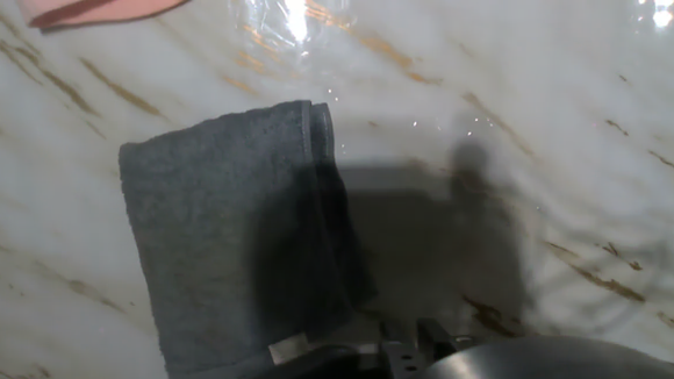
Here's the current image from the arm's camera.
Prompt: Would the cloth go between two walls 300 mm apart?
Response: Yes

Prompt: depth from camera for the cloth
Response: It's 382 mm away.

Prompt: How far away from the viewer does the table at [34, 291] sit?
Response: The camera is 432 mm from the table.

